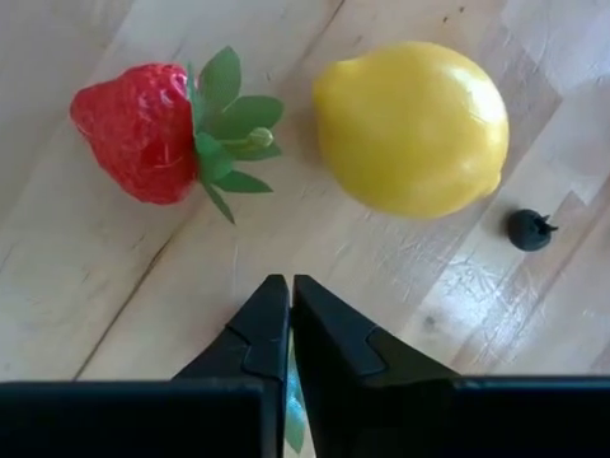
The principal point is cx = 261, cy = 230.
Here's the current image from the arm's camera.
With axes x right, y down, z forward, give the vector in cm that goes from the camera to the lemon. (3.4, -2.8, 9.3)
